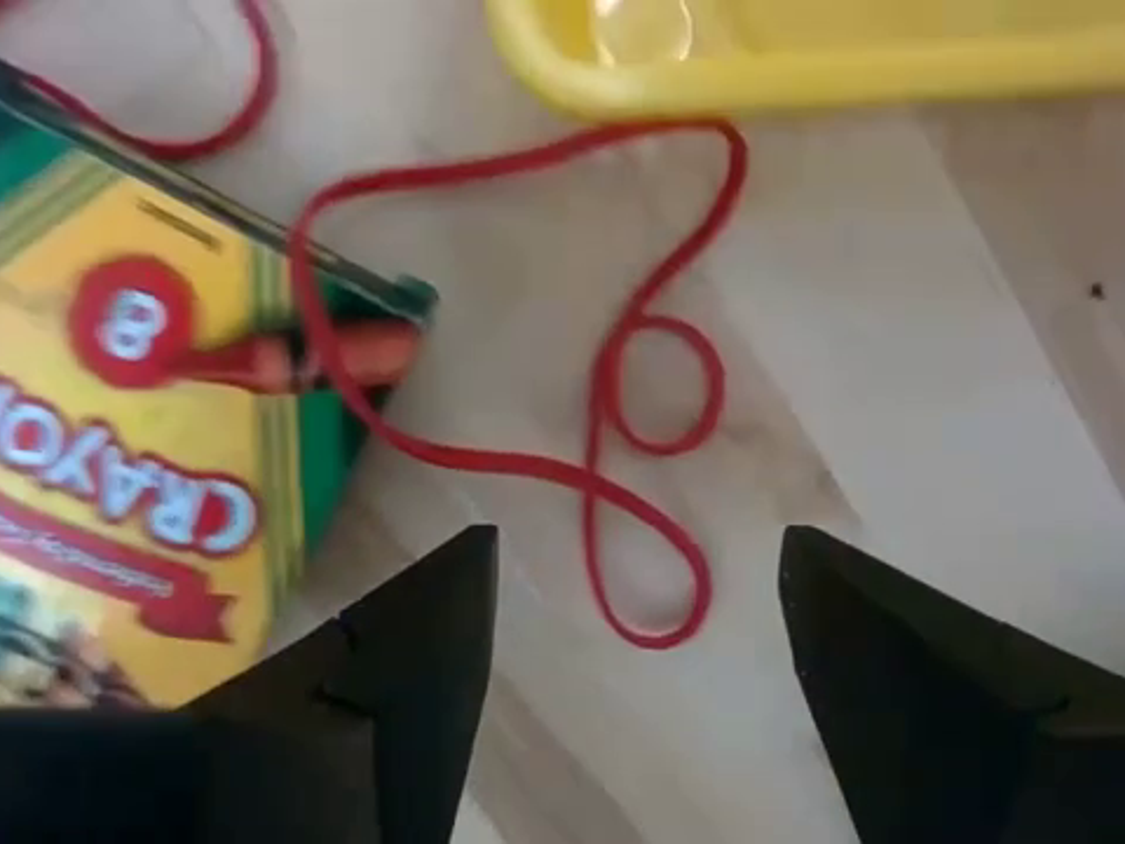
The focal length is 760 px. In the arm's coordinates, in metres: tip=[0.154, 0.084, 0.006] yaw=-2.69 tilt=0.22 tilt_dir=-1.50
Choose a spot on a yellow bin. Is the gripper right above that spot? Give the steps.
Yellow bin: pixel (617, 73)
Spot straight below the gripper: (618, 513)
Error right in the picture ≈ -0.009 m
Error up in the picture ≈ 0.054 m
Picture right, in the arm's axes = (cos(yaw), sin(yaw)) = (cos(-2.69), sin(-2.69)) = (-0.900, -0.436)
Picture up, in the arm's axes = (-sin(yaw), cos(yaw)) = (0.436, -0.900)
Move = error right × picture right + error up × picture up = -0.009 × (-0.900, -0.436) + 0.054 × (0.436, -0.900) = (0.032, -0.045) m
Goal = tip + move = (0.154, 0.084) + (0.032, -0.045) = (0.186, 0.039) m
Distance to move = √(0.032² + (-0.045)²) = 0.055 m
Lined up (within 0.02 m)? 0.055 ≥ 0.02, so no
